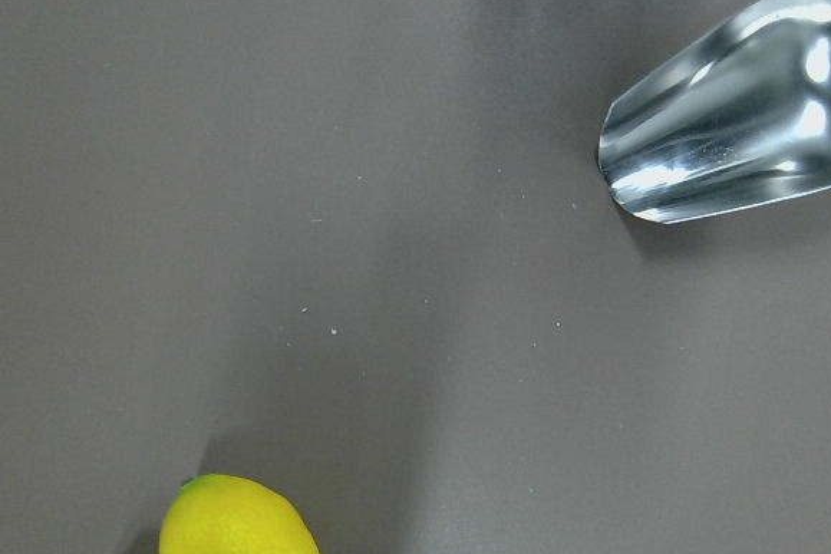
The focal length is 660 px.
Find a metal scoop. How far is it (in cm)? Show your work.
Location: (792, 99)
Edge pixels: (732, 17), (792, 197)
Size in the image = sqrt((792 - 732)^2 + (197 - 17)^2) = 190 px
Physical size ≈ 9.3 cm
Depth = focal length * physical size / size in the image = 660 * 9.3 / 190 = 32.3 cm
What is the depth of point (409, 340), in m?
0.35
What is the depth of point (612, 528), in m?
0.34
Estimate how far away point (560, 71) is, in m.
0.35
